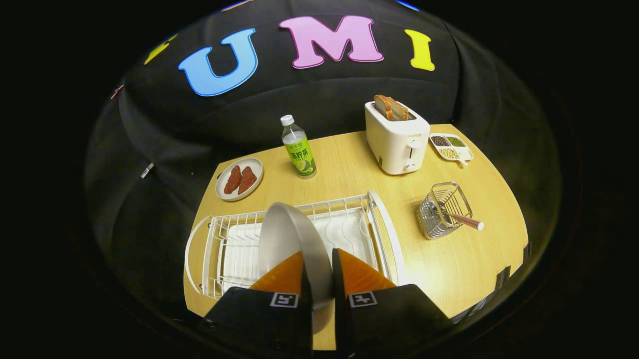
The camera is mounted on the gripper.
Seen from the camera, of the small divided dish at 451,147 and the wooden bench at 449,259 the further one is the small divided dish.
In this image, the spot at pixel 415,89 is behind the spot at pixel 428,229 by roughly 9.4 inches.
The depth of the white toaster at 397,142 is 13.0 inches.
Of the spot at pixel 218,264 and the spot at pixel 359,114, the more remote from the camera is the spot at pixel 359,114.
